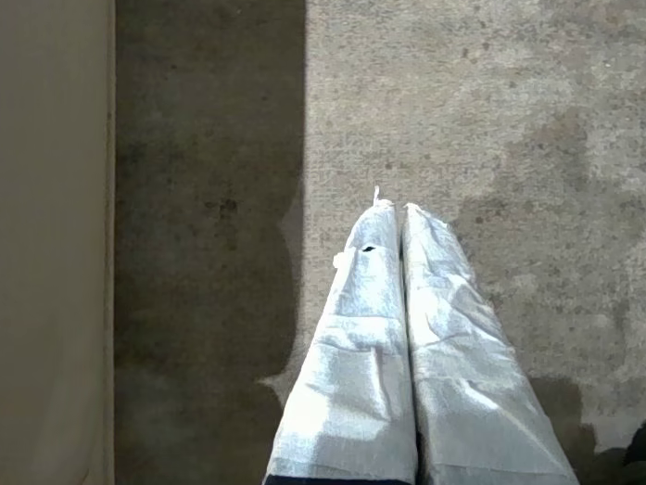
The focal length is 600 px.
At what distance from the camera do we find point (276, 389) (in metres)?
0.58

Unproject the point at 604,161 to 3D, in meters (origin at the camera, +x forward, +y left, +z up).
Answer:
(0.580, -0.275, 0.078)

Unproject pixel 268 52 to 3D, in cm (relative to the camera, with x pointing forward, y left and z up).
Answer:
(58.3, 5.2, 18.2)

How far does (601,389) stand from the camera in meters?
0.58

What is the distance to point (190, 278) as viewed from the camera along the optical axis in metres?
0.59

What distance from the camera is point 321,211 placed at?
58.5cm

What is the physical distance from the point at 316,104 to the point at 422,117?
0.10 metres

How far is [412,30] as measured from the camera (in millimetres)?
581

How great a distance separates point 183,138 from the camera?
0.58 metres

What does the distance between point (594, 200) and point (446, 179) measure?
0.484 feet

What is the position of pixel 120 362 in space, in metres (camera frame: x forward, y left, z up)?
(0.588, 0.196, -0.117)

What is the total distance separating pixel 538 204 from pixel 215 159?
1.037 feet

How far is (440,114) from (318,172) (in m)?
0.13

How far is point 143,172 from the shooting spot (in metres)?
0.58

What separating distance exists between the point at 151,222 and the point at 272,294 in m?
0.14

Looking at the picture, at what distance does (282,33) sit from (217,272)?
23.7cm

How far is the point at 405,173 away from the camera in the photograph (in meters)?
0.58

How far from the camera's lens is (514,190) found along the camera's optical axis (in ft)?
1.91
